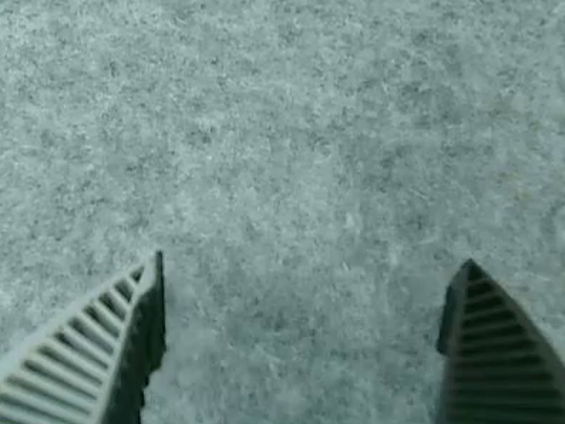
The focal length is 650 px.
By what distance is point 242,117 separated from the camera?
0.20 metres

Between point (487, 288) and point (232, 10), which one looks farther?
point (232, 10)

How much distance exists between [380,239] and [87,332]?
11.4 centimetres

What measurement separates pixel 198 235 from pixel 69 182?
4.2 cm

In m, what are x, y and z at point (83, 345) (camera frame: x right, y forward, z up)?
(-0.030, 0.098, -0.020)

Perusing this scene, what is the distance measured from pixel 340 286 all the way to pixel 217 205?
0.04 meters

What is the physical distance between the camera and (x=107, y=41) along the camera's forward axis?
0.20 metres

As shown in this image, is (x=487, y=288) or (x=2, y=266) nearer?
(x=487, y=288)

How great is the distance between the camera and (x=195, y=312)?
0.603 feet

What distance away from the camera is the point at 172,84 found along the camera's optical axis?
7.90 inches

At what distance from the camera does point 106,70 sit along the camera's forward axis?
7.80 inches

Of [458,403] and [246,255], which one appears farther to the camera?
[246,255]

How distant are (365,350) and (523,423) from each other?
101mm

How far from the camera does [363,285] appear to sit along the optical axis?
0.19 m

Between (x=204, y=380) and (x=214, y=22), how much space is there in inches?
4.43

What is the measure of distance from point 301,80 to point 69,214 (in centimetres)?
8.4

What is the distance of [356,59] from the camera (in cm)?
21.4

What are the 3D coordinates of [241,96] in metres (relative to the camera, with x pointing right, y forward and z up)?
(-0.013, 0.203, 0.037)

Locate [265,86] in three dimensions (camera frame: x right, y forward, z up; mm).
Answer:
(-5, 206, 40)

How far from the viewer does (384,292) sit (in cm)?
19.4

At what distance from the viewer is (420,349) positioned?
192 millimetres
